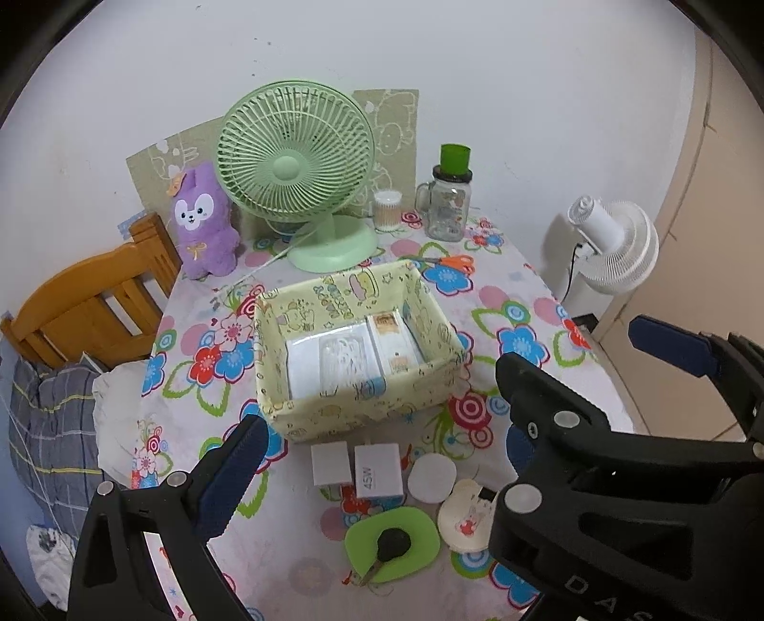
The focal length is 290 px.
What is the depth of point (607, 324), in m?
1.17
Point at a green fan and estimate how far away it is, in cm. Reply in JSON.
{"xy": [299, 172], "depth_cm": 31.0}
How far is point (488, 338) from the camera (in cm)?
39.8
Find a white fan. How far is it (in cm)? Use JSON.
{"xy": [616, 243], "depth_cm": 56.7}
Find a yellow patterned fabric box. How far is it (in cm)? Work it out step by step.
Position in the image: (362, 406)
Edge pixels: (256, 377), (447, 320)
Size in the image = sqrt((447 - 256)^2 + (377 - 320)^2) = 199 px
True size ≈ 19.6 cm
Depth = focal length * true size / size in the image = 290 * 19.6 / 199 = 28.6 cm
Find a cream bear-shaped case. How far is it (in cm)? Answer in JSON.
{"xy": [465, 515], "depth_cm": 25.0}
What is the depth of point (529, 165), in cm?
58.4
